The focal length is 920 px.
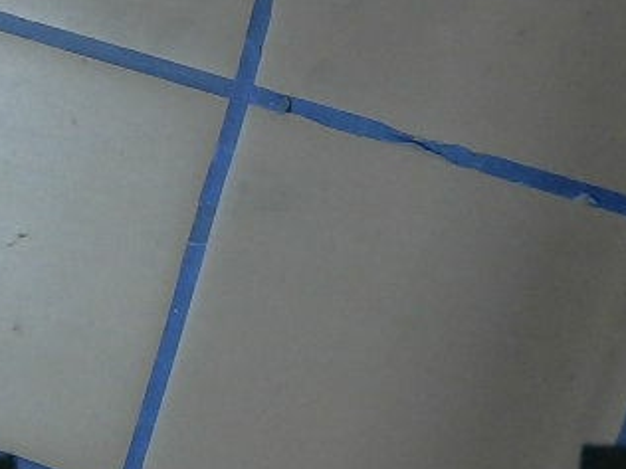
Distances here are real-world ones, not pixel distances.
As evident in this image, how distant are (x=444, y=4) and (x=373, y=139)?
2.95 inches

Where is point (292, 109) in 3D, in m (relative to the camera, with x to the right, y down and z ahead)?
(-0.010, -0.063, 0.463)

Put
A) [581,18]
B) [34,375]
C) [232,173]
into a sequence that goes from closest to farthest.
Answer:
[581,18]
[232,173]
[34,375]

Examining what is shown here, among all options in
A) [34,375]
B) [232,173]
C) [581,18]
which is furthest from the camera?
[34,375]

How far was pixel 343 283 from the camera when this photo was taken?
1.588 ft

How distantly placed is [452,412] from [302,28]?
214 mm

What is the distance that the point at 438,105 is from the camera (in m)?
0.46

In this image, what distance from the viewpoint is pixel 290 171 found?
0.47 metres

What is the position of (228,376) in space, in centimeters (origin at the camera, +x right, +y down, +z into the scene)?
(-4.6, 7.6, 50.1)

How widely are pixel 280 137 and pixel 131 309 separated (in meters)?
0.12

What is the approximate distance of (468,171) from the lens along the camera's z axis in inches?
18.32

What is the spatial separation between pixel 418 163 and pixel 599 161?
0.284ft

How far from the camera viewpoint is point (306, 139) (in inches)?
18.36

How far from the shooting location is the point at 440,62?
45.3cm

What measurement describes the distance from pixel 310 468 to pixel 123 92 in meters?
0.23

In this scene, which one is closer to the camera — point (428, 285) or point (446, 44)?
point (446, 44)

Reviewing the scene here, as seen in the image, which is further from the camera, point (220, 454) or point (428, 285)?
point (220, 454)

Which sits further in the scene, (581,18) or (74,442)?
(74,442)

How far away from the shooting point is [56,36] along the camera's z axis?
1.512ft

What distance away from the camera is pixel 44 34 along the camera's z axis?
1.513 ft

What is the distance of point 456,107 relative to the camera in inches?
18.02

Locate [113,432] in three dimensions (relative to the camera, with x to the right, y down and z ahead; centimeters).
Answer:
(-11.0, 10.9, 51.4)

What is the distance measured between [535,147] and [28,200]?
0.27 meters
